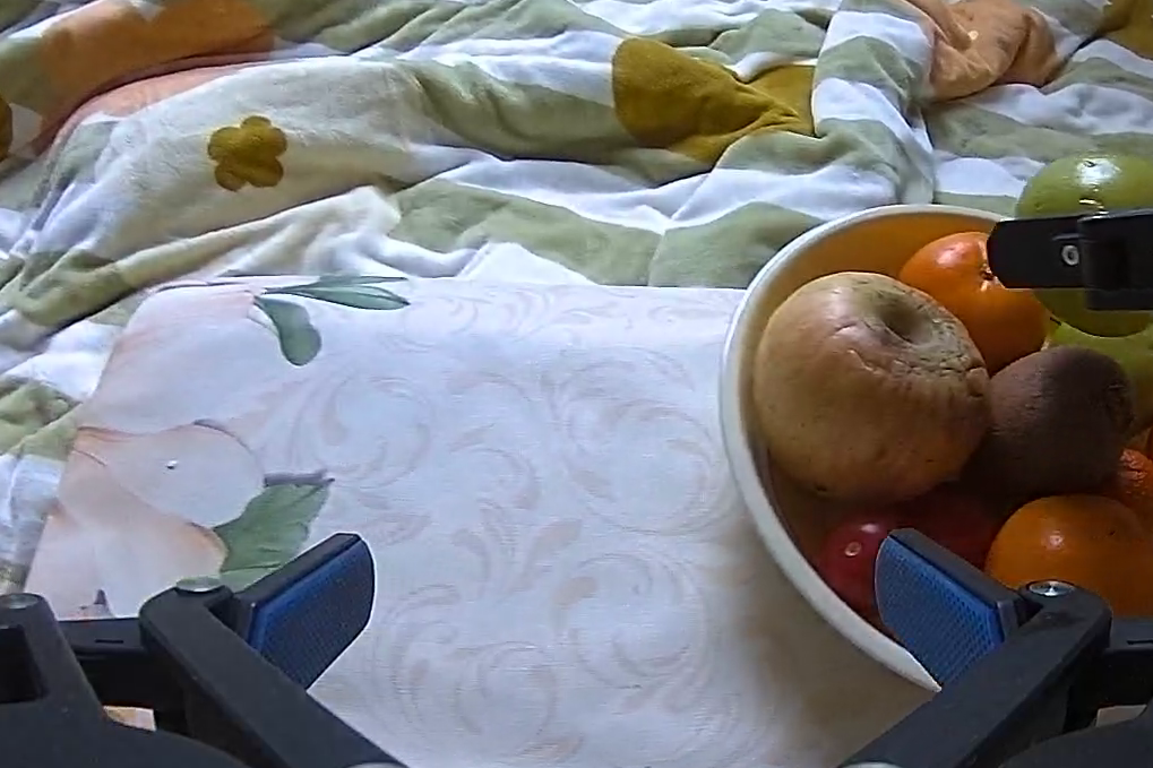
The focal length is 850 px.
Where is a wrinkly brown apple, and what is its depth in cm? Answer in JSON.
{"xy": [866, 380], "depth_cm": 21.4}
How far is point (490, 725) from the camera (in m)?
0.214
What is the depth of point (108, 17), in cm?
63.2
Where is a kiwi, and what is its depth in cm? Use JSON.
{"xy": [1061, 406], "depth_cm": 22.2}
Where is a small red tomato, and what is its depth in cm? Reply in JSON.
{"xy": [848, 559], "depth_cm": 21.2}
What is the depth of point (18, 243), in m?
0.577
